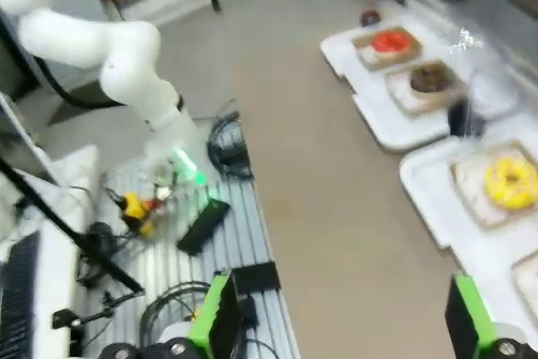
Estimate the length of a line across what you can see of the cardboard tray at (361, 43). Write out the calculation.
Real size ≈ 15.0 cm
Opposite edges: (358, 56), (417, 39)
Size in pixels = √((417 − 358)² + (56 − 39)²) = 61 px
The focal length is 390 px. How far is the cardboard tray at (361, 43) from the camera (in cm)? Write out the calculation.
Depth = focal length × real size / size in pixels = 390 × 15.0 / 61 = 95.9 cm
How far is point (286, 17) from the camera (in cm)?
318.2
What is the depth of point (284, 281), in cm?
57.8
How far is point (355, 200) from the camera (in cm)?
65.4
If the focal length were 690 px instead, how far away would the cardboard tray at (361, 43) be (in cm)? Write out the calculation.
Depth = focal length × real size / size in pixels = 690 × 15.0 / 61 = 169.7 cm
